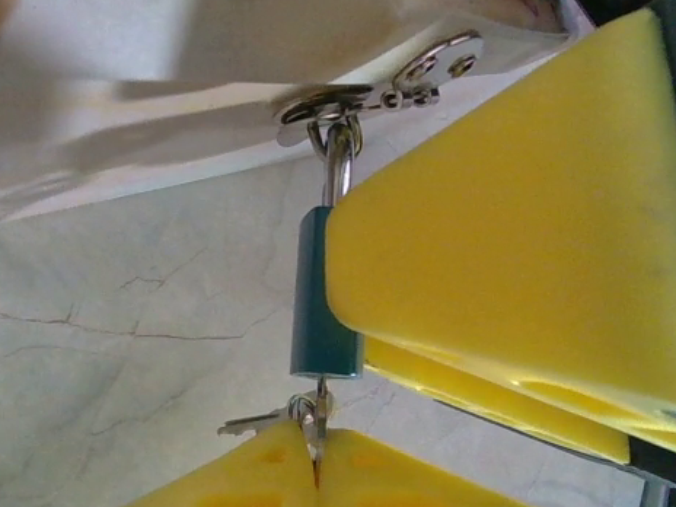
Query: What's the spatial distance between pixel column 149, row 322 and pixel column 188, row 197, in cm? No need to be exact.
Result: 3
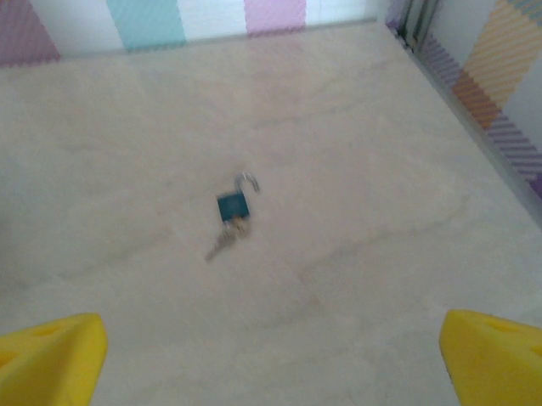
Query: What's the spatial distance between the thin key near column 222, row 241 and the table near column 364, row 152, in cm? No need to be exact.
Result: 17
